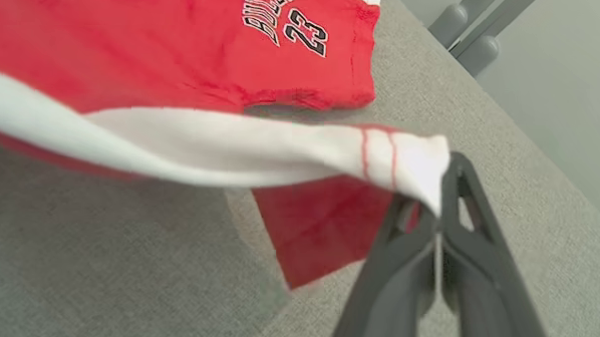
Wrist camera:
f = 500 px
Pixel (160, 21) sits 30.9 centimetres from the camera.
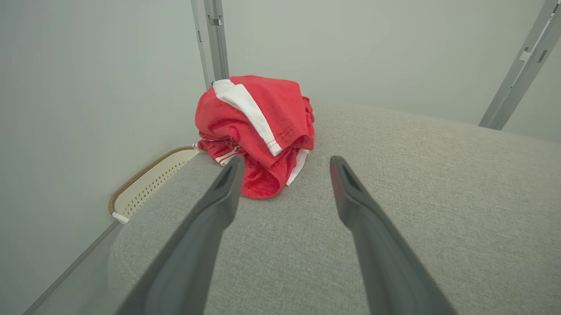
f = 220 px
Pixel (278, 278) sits 20.0 centimetres from the camera.
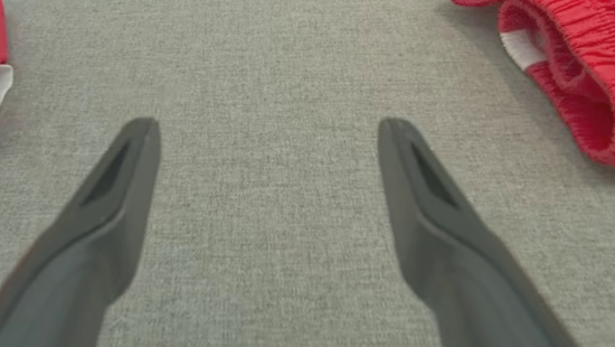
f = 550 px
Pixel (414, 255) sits 8.9 centimetres from the camera.
